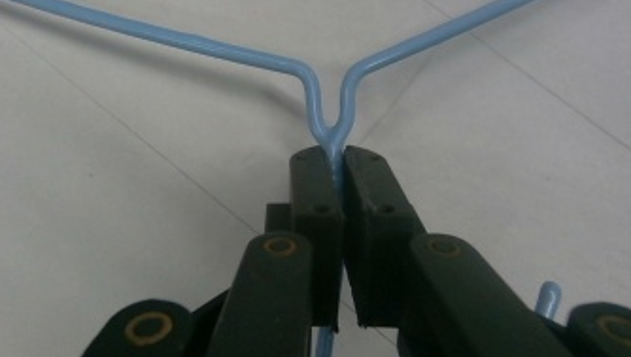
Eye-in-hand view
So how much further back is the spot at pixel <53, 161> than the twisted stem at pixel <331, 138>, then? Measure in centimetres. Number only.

2.7

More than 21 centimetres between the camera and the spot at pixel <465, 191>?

No.

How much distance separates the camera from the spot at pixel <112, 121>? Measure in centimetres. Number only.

13.1

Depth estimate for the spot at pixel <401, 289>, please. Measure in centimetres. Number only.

7.6

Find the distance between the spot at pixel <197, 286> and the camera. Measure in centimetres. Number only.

13.1

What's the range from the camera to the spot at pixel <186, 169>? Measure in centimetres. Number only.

13.1

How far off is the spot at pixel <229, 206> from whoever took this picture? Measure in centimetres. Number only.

13.1

